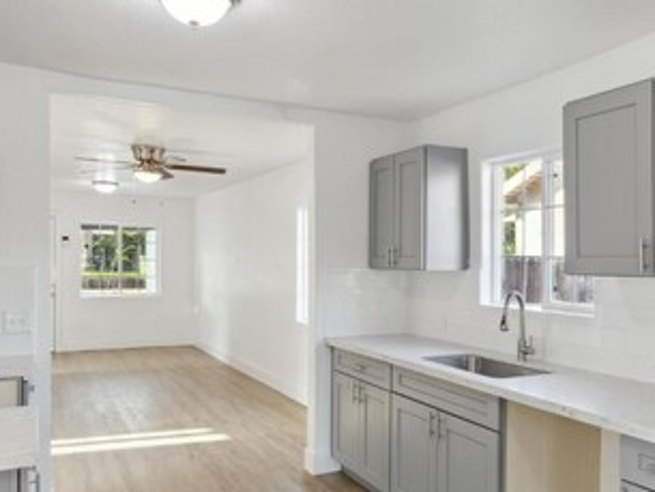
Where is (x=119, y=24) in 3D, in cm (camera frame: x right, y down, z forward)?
(-95, -102, 309)

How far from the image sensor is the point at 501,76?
368cm

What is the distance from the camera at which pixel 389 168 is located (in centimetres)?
449

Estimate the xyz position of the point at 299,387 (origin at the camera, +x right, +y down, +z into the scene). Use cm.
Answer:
(-27, 148, 686)

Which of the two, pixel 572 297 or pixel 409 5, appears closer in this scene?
pixel 409 5

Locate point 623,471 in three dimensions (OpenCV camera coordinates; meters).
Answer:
(1.11, 0.84, 2.34)

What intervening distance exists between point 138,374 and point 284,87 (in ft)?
17.8

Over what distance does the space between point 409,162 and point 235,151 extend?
8.78 ft

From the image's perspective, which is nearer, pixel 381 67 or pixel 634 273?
pixel 634 273

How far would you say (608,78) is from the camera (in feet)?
10.5

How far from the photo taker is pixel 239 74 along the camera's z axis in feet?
12.6

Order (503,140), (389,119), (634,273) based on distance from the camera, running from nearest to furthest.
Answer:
(634,273) → (503,140) → (389,119)

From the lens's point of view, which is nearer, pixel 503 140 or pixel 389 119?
pixel 503 140

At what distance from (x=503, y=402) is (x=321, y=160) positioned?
233 cm

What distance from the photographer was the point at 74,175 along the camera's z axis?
326 inches

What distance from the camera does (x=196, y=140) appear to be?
19.4 feet

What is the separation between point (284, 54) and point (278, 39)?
23 centimetres

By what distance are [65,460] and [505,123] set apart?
3976mm

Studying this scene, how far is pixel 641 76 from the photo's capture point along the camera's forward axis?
301 cm

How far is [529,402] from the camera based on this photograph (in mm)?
2668

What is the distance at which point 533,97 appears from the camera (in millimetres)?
3700

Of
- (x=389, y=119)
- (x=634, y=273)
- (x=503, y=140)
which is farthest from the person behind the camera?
(x=389, y=119)

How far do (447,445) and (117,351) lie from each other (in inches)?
315
